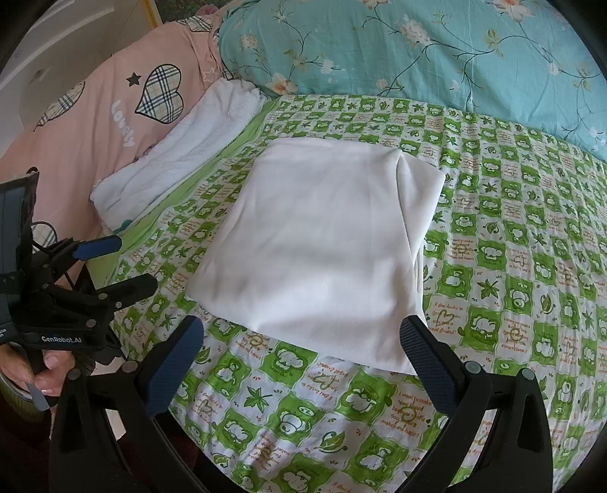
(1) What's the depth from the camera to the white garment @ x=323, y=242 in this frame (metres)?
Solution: The white garment @ x=323, y=242 is at a depth of 0.236 metres.
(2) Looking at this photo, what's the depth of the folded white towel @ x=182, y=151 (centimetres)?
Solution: Measured from the camera, the folded white towel @ x=182, y=151 is 57.4 centimetres away.
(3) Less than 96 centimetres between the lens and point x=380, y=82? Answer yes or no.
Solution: Yes.
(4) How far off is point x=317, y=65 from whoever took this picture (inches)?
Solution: Point x=317, y=65 is at a depth of 18.6 inches.
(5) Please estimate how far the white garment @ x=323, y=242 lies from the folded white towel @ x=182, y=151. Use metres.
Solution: The direct distance between the white garment @ x=323, y=242 and the folded white towel @ x=182, y=151 works out to 0.573 metres.
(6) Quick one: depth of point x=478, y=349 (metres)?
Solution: Measured from the camera, point x=478, y=349 is 0.151 metres away.
